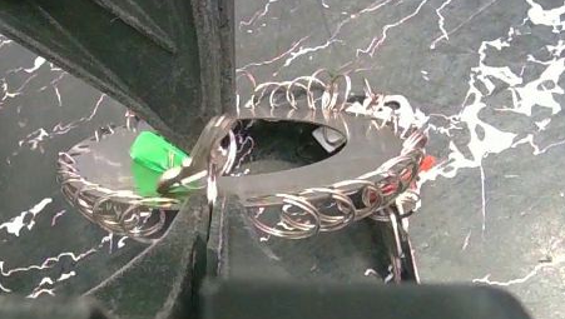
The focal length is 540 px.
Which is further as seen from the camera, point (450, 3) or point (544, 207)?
point (450, 3)

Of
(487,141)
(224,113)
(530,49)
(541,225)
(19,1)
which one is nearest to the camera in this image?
(19,1)

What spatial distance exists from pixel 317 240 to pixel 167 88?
0.126 meters

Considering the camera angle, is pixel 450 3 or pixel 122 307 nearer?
pixel 122 307

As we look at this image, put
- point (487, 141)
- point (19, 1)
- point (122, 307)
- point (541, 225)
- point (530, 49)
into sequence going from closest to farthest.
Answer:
point (122, 307) < point (19, 1) < point (541, 225) < point (487, 141) < point (530, 49)

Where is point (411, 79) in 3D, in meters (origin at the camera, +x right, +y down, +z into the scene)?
(0.066, -0.042, 0.285)

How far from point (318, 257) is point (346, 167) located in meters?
0.080

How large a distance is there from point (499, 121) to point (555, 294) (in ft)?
0.272

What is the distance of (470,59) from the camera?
0.287m

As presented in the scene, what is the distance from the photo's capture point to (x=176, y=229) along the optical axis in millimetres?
113

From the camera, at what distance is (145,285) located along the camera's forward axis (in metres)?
0.082

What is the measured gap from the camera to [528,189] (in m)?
0.251

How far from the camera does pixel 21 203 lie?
276 mm

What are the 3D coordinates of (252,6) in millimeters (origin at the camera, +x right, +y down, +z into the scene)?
(-19, -91, 322)

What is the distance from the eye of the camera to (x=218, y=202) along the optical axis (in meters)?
0.136

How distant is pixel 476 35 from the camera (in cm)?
29.3

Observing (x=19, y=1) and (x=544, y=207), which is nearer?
(x=19, y=1)

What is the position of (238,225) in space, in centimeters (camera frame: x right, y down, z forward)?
(-1.0, 1.4, 11.5)

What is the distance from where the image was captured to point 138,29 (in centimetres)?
13.4

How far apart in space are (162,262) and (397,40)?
235 millimetres

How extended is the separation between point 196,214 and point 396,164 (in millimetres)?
80

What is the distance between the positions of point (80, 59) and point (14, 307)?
12.1 centimetres

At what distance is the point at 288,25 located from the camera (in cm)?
31.1
